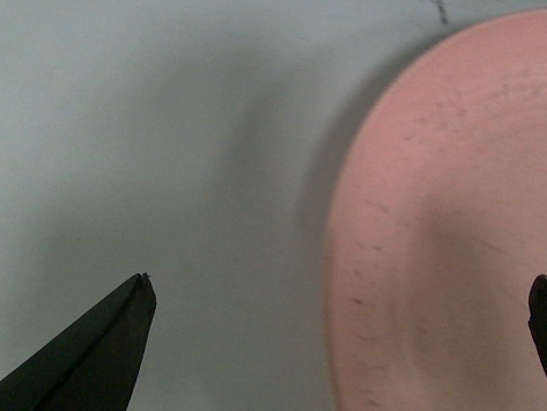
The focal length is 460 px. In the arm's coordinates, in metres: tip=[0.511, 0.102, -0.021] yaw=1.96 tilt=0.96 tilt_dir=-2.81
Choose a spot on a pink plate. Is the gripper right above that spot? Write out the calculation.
Pink plate: pixel (502, 168)
Going straight down, the gripper lands at: (295, 318)
Error right in the image ≈ 0.080 m
Error up in the image ≈ 0.059 m
Image right, in the arm's axes = (cos(yaw), sin(yaw)) = (cos(1.96), sin(1.96)) = (-0.379, 0.925)
Image up, in the arm's axes = (-sin(yaw), cos(yaw)) = (-0.925, -0.379)
Move = error right × image right + error up × image up = 0.080 × (-0.379, 0.925) + 0.059 × (-0.925, -0.379) = (-0.085, 0.052) m
Goal = tip + move = (0.511, 0.102) + (-0.085, 0.052) = (0.426, 0.154) m
Length of the move = √((-0.085)² + 0.052²) = 0.100 m
Lined up (within 0.02 m)? 0.100 ≥ 0.02, so no
